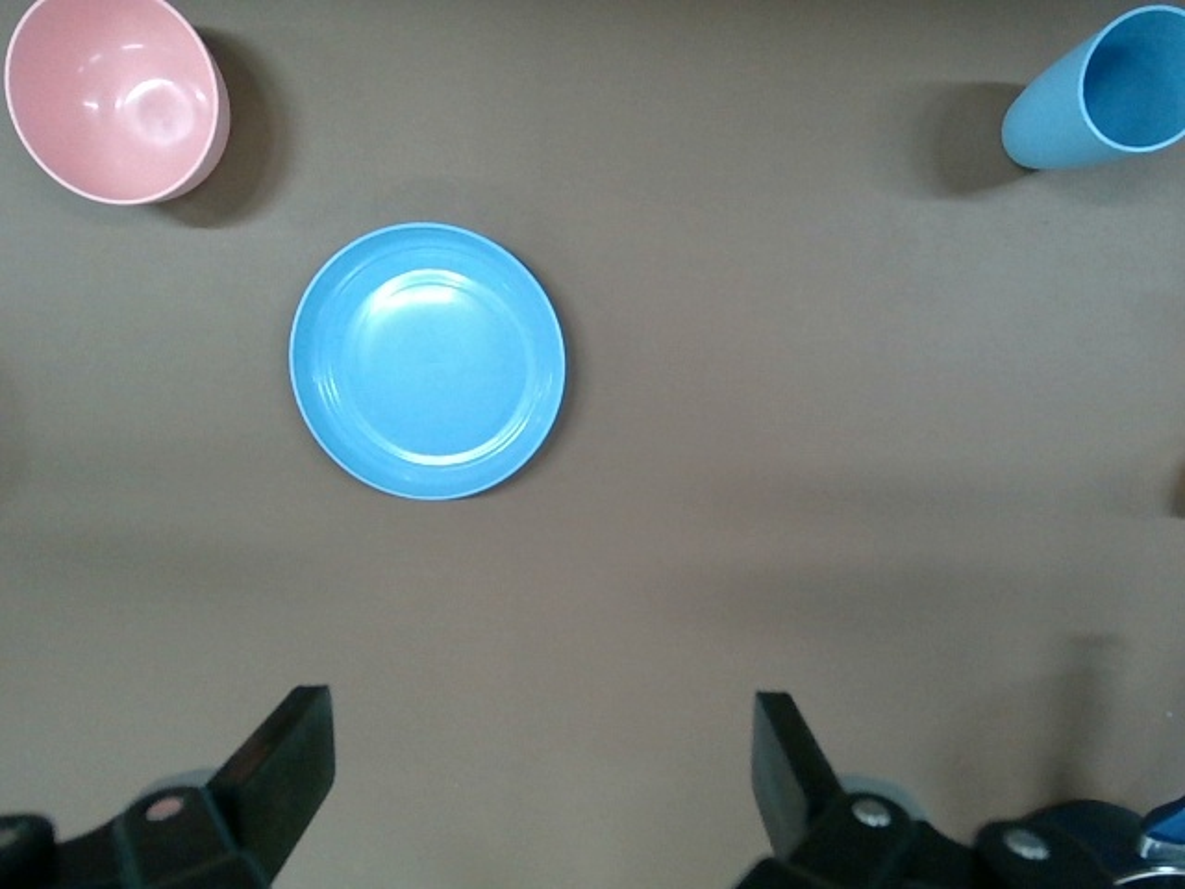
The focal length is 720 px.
The horizontal direction the pink bowl at [113, 84] must move in the image to reach the blue cup at [1108, 102] is right.
In this photo, the way the blue plate at [426, 350] must go, left or right, to reach the pink bowl at [113, 84] is left.
Toward the blue plate at [426, 350], the blue cup at [1108, 102] must move in the image in this vertical direction: down.
The vertical direction in the picture that takes the blue plate at [426, 350] to the pink bowl at [113, 84] is up.
